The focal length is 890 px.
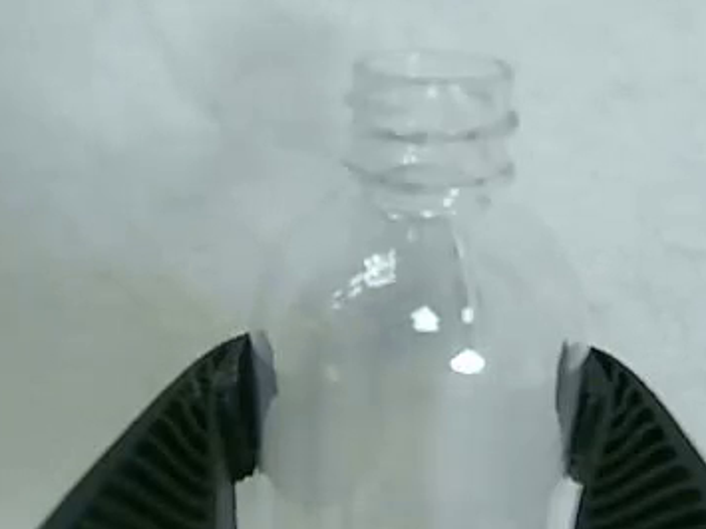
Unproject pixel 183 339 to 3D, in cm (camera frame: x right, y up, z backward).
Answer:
(-2.9, -1.3, -16.1)

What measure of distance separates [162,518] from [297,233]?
63 millimetres

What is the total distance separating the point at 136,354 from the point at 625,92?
9.5 centimetres

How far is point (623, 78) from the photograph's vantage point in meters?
0.140

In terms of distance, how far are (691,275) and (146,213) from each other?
3.66 inches

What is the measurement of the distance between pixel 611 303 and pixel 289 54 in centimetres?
6.8

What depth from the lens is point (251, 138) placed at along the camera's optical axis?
0.484 ft

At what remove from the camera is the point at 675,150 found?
0.143 meters

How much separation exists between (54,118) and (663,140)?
9.8 centimetres

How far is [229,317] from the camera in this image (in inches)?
6.26

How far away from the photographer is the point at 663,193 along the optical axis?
0.477 feet

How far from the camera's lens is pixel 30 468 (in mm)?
170

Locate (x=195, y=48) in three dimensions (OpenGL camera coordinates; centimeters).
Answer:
(-2.4, 3.4, -14.4)

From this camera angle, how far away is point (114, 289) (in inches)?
6.23

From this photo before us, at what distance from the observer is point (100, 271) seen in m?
0.157

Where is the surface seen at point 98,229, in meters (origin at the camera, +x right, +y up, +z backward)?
(-0.042, 0.006, -0.155)

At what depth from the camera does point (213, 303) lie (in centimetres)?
15.8

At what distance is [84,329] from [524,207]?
0.079 metres
